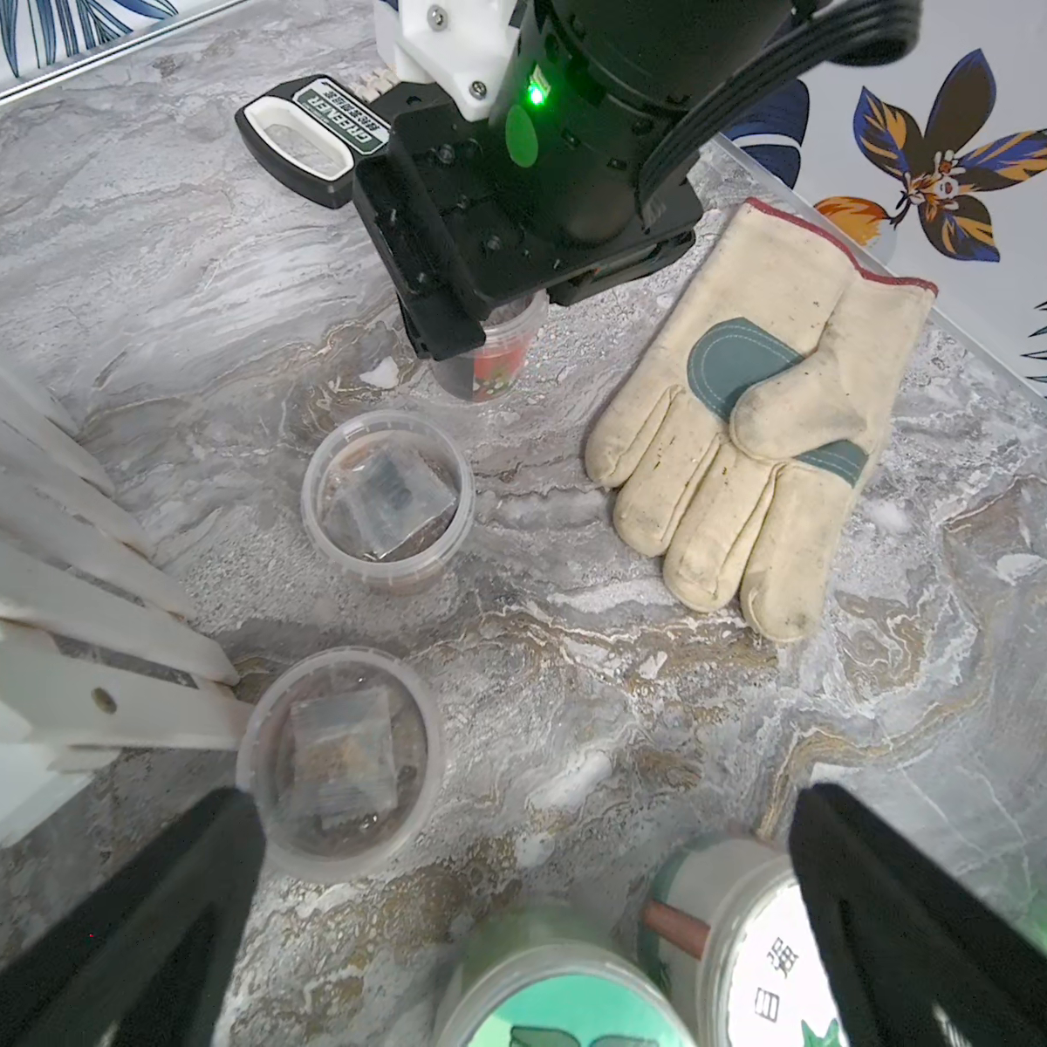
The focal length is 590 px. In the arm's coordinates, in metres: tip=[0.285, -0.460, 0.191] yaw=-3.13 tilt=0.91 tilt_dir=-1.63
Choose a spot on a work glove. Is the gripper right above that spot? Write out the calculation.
Work glove: pixel (764, 425)
Going straight down, the gripper lands at: (490, 799)
Gap right in the picture: about 0.141 m
Gap up in the picture: about 0.166 m
Picture right, in the arm's axes = (cos(yaw), sin(yaw)) = (cos(-3.13), sin(-3.13)) = (-1.000, -0.012)
Picture up, in the arm's axes = (-sin(yaw), cos(yaw)) = (0.012, -1.000)
Move = gap right * picture right + gap up * picture up = 0.141 * (-1.000, -0.012) + 0.166 * (0.012, -1.000) = (-0.139, -0.168) m
New position = tip + move = (0.285, -0.460) + (-0.139, -0.168) = (0.146, -0.628) m
Length of the move = sqrt((-0.139)^2 + (-0.168)^2) = 0.218 m
Lined up (within 0.02 m)? 0.218 >= 0.02, so no
